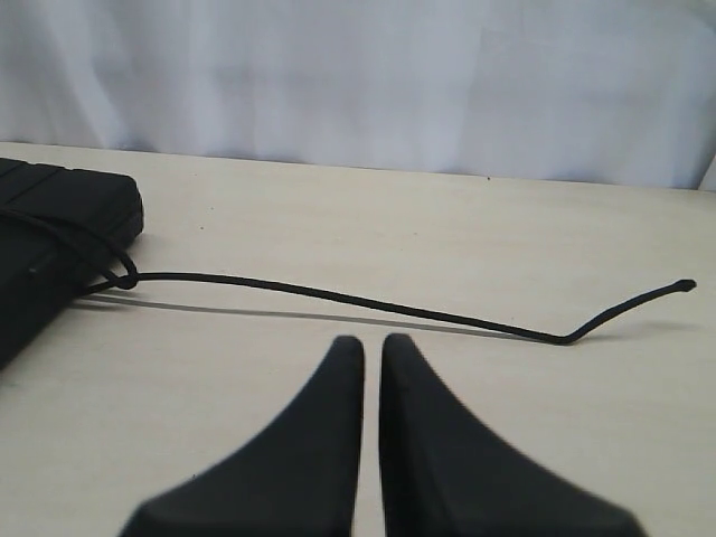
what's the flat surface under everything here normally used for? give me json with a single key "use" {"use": "putting things down and working on them"}
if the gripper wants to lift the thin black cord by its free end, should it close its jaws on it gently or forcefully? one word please gently
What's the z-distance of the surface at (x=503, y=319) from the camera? Roughly 45.9 centimetres
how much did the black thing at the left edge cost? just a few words can't tell from a photo
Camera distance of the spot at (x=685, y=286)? Roughly 46.4 centimetres
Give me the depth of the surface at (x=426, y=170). Roughly 71.5 centimetres
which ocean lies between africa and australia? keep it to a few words the indian ocean
